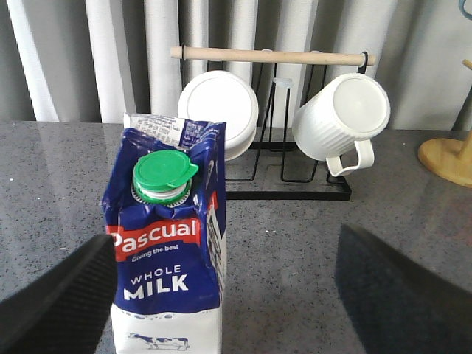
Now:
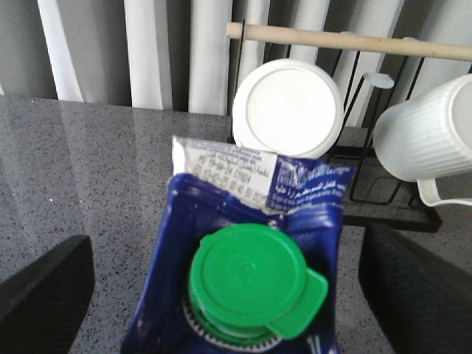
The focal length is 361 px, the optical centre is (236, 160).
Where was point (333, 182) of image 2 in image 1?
[212, 128]
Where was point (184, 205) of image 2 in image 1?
[130, 144]
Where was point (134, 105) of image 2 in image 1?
[104, 121]
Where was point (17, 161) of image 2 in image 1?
[6, 172]
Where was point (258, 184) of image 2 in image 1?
[174, 135]
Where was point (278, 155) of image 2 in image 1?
[185, 119]
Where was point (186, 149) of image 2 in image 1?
[130, 117]
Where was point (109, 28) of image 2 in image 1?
[78, 58]
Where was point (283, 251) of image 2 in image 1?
[180, 158]
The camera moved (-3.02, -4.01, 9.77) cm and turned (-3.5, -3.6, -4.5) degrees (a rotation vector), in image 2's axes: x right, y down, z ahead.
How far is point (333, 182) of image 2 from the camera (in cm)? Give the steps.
Match in image 1: (212, 128)
Lens distortion: small
With the camera's turn undone = (212, 128) rotated by (3.5, 3.6, 4.5) degrees = (238, 105)
Shift in x = 238 - 333 = -95 px
Pixels from centre = 238 - 236 = 2 px
Depth = (focal length · move right - pixels from centre · move ahead) / shift = (361 · (-3.02) - 2 · 9.77) / (-95) = (-1090.22 - 19.54) / (-95) = -1109.76 / (-95) = 11.7 cm
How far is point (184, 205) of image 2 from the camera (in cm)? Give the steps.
Match in image 1: (130, 144)
Lens distortion: small
With the camera's turn undone = (130, 144) rotated by (3.5, 3.6, 4.5) degrees = (156, 115)
Shift in y = 115 - 205 = -90 px
Pixels from centre = 115 - 160 = -45 px
Depth = (focal length · move down - pixels from centre · move ahead) / shift = (361 · (-4.01) - (-45) · 9.77) / (-90) = (-1447.61 - (-439.65)) / (-90) = -1007.96 / (-90) = 11.2 cm
